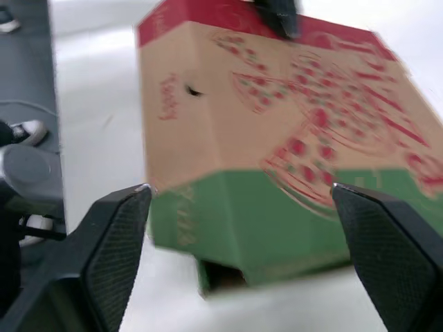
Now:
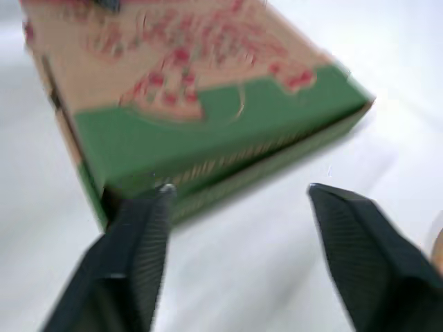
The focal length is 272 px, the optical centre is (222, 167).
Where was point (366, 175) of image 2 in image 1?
out of view
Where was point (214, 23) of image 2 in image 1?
[354, 85]
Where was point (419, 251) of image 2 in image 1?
on the gripper
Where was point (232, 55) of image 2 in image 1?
[370, 131]
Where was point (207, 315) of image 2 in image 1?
out of view
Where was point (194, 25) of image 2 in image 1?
[335, 84]
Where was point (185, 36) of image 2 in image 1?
[326, 95]
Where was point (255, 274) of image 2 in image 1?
out of view
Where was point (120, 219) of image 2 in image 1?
on the gripper
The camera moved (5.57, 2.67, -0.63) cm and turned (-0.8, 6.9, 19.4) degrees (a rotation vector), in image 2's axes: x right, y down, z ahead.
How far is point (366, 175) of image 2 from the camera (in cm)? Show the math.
Match in image 1: out of view, so can't triangulate
Depth ~ 22.0 cm
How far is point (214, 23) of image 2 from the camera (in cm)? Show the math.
Match in image 1: (354, 85)
Lens distortion: small
Without the rotation = (354, 85) rotated by (0.8, -6.9, -19.4) degrees = (283, 52)
Parallax in x = 283 - 214 = 69 px
Pixels from centre = 283 - 222 = 61 px
Depth = (focal length * move right - pixels from centre * move ahead) / parallax = (272 * 5.57 - 61 * (-0.63)) / 69 = (1515.04 - (-38.43)) / 69 = 1553.47 / 69 = 22.5 cm
